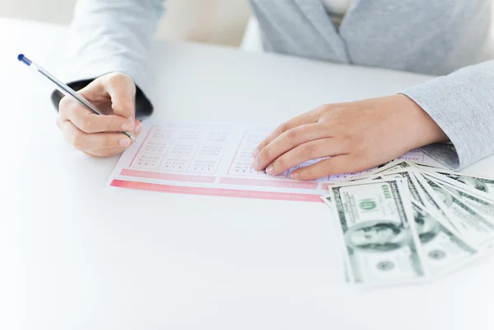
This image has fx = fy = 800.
- Any idea how wide the pen is (cm)? Use a full sentence.
- The real width of the pen is roughly 0.8 centimeters.
- 3 centimeters wide hole, the hundred dollar bill at (378, 233) pass or not
True or false?
- False.
- Give me a length estimate for the pen. In cm, please. Use a full sentence.
- At full length, the pen measures close to 14.1 centimeters.
